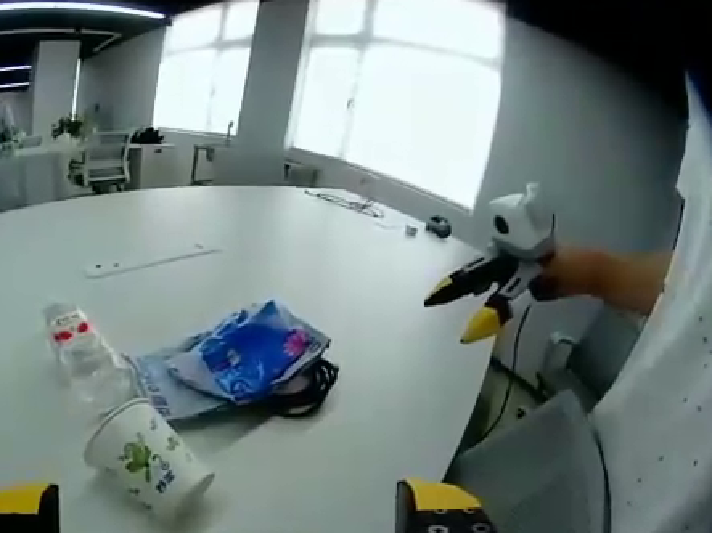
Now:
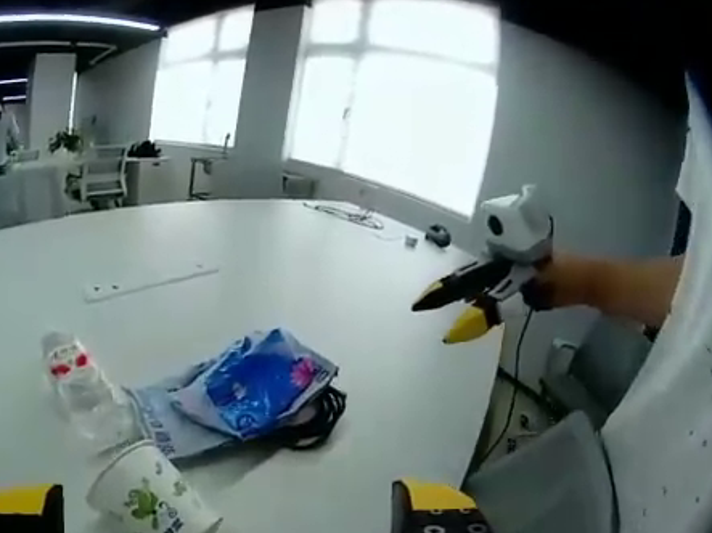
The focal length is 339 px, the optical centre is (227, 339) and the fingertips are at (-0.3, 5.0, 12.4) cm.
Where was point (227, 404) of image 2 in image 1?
[222, 370]
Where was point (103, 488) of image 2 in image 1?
[99, 444]
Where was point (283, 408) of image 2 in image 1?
[276, 375]
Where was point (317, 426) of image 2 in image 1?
[309, 395]
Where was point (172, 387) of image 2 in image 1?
[170, 355]
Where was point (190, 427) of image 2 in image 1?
[186, 392]
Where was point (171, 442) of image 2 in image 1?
[167, 405]
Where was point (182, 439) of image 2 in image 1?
[178, 402]
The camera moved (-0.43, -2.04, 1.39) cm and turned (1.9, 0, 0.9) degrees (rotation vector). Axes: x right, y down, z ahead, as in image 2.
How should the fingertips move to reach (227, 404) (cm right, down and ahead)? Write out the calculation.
Match in image 1: (222, 370)
Lens distortion: small
With the camera's turn undone = (222, 370) rotated by (-1.9, 0, -0.9) degrees = (223, 381)
Disparity in y = 381 − 404 = -23 px
Pixels from centre = 381 − 339 = 42 px
Depth = (focal length × move down − pixels from centre × move ahead) ÷ disparity = (339 × (-2.04) − 42 × 1.39) ÷ (-23) = (-691.56 − 58.38) ÷ (-23) = -749.94 ÷ (-23) = 32.6 cm
Right of the camera = (x − centre x) × depth ÷ focal length = (227 − 227) × 32.6 ÷ 339 = 0.0 cm
Down from the camera = (y − centre y) × depth ÷ focal length = (404 − 339) × 32.6 ÷ 339 = 6.3 cm
Offset = (right, down, depth) − fingertips = (0.0, 6.3, 32.6) − (-0.3, 5.0, 12.4) = (0.3, 1.3, 20.2) cm
Between the fingers? no
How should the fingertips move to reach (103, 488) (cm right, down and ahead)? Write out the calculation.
Match in image 1: (99, 444)
Lens distortion: too large to triangulate
Depth by eye ≈ 21.2 cm
Right of the camera ≈ -8.8 cm
Down from the camera ≈ 10.6 cm
Offset = (right, down, depth) − fingertips = (-8.8, 10.6, 21.2) − (-0.3, 5.0, 12.4) = (-8.5, 5.6, 8.8) cm
Between the fingers? no
